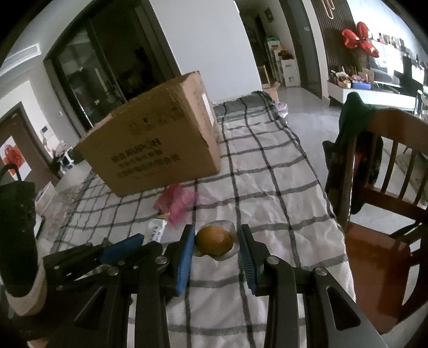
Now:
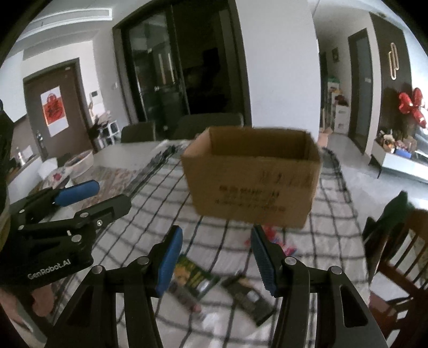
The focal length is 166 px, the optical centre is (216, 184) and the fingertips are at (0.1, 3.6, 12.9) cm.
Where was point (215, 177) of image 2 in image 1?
[103, 152]
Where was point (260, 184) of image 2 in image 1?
[137, 138]
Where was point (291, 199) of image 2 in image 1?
[175, 140]
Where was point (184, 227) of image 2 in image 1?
[108, 213]
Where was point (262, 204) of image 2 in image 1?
[153, 159]
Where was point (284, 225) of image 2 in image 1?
[195, 176]
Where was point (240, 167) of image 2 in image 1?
[111, 130]
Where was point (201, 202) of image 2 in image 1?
[112, 183]
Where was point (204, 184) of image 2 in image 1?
[102, 163]
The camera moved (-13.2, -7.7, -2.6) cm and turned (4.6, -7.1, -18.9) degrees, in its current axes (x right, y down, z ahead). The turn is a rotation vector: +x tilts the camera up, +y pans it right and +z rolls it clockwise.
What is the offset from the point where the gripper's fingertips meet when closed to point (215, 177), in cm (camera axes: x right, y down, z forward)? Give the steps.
Same point in image 1: (103, 152)
Lens distortion: too large to triangulate
Depth ~ 27.6 cm
Right of the camera = (x - centre x) * depth / focal length = (215 - 216) * 27.6 / 166 = -0.2 cm
Down from the camera = (y - centre y) * depth / focal length = (177 - 184) * 27.6 / 166 = -1.2 cm
From the fingertips = (right, down, depth) - fingertips = (-0.2, -1.2, 27.6) - (0.1, 3.6, 12.9) = (-0.3, -4.8, 14.7) cm
Is that point where the fingertips would close? no
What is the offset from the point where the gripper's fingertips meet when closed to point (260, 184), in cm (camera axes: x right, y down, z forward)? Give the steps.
Same point in image 1: (137, 138)
Lens distortion: too large to triangulate
Depth ~ 25.3 cm
Right of the camera ~ 6.9 cm
Down from the camera ~ 0.0 cm
From the fingertips = (right, down, depth) - fingertips = (6.9, 0.0, 25.3) - (0.1, 3.6, 12.9) = (6.8, -3.6, 12.4) cm
Is that point where the fingertips would close? no
